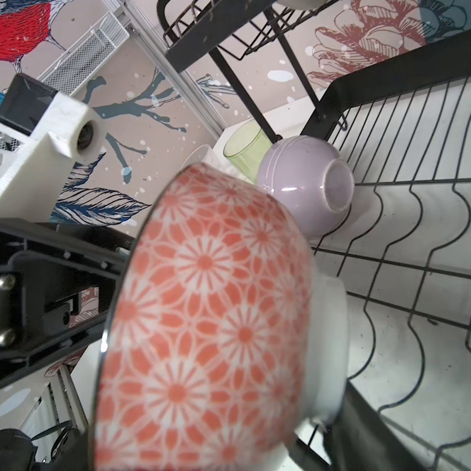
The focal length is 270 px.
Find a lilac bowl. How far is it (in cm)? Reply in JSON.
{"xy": [307, 179], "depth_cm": 24.9}
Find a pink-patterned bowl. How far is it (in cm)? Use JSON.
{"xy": [203, 367], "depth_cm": 5.8}
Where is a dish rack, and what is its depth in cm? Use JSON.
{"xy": [462, 378], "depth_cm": 18.4}
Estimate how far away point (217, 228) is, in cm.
6.8
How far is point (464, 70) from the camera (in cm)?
29.2
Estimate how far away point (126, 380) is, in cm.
5.5
